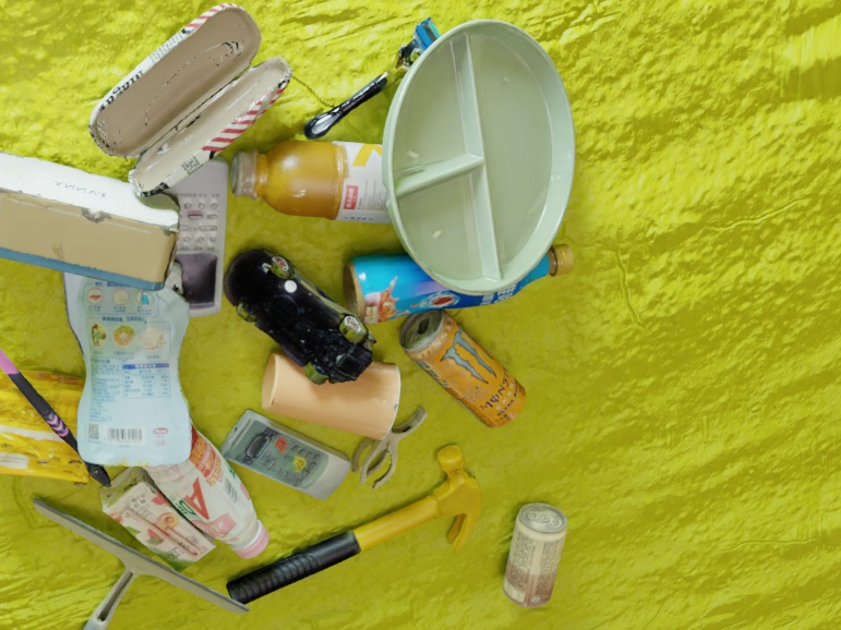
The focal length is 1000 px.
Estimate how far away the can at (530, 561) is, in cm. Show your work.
Opposite edges: (546, 503), (523, 606)
True size ~ 12.3 cm
Size in the image = sqrt((546 - 523)**2 + (606 - 503)**2) = 106 px
Depth = focal length * true size / size in the image = 1000 * 12.3 / 106 = 116.0 cm
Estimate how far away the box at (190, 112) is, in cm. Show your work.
Opposite edges: (101, 149), (256, 23)
True size ~ 16.0 cm
Size in the image = sqrt((256 - 101)**2 + (149 - 23)**2) = 200 px
Depth = focal length * true size / size in the image = 1000 * 16.0 / 200 = 80.0 cm
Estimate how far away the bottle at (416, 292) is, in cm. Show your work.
Opposite edges: (343, 280), (570, 269)
True size ~ 21.5 cm
Size in the image = sqrt((570 - 343)**2 + (280 - 269)**2) = 227 px
Depth = focal length * true size / size in the image = 1000 * 21.5 / 227 = 94.7 cm
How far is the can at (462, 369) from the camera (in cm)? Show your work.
Opposite edges: (410, 316), (515, 418)
True size ~ 14.8 cm
Size in the image = sqrt((515 - 410)**2 + (418 - 316)**2) = 146 px
Depth = focal length * true size / size in the image = 1000 * 14.8 / 146 = 101.4 cm
